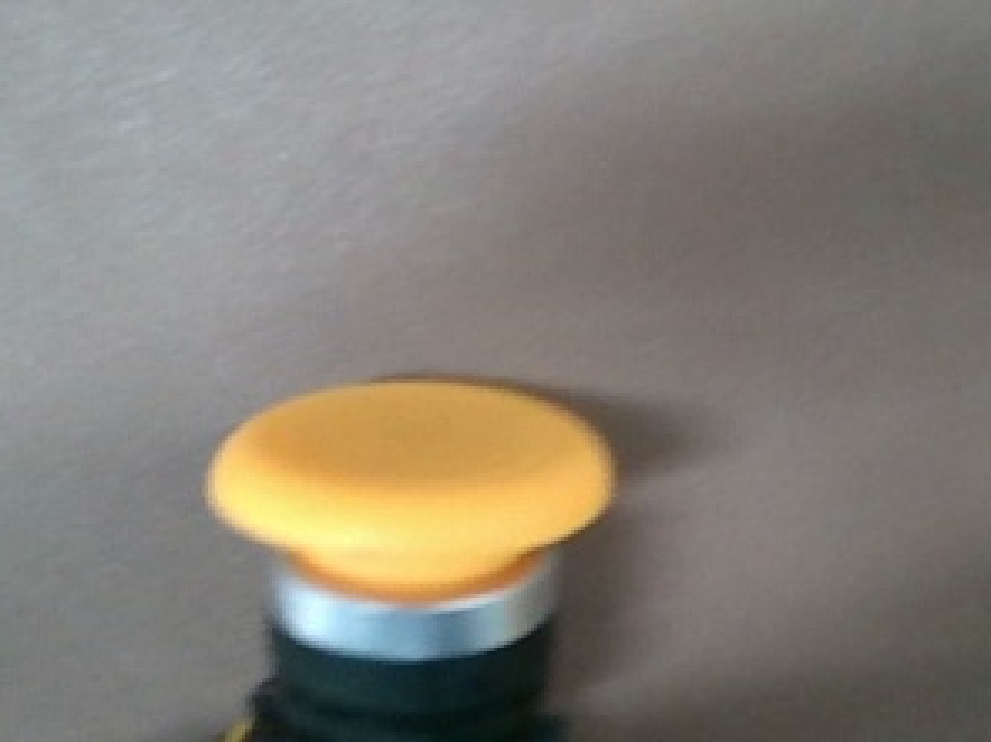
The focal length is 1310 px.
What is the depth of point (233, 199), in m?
0.147
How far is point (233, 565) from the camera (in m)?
0.156
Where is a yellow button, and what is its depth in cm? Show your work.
Position in the image: (404, 491)
Edges: (209, 490), (613, 490)
Apparent size = 613 - 209 = 404 px
Real size ≈ 3.9 cm
Depth = focal length × real size / apparent size = 1310 × 3.9 / 404 = 12.6 cm
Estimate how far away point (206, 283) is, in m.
0.149
